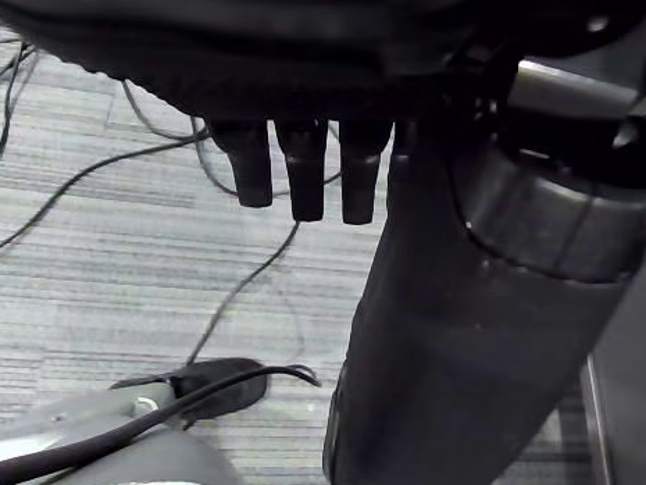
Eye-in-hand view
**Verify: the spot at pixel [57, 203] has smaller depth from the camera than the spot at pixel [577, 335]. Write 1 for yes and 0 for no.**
0

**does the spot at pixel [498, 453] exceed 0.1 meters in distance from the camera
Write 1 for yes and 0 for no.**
0

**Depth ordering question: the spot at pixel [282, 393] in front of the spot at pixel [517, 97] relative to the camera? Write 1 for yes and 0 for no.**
0

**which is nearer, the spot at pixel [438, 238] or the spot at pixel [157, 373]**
the spot at pixel [438, 238]

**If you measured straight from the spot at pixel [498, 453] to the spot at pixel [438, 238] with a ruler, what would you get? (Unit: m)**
0.049 meters

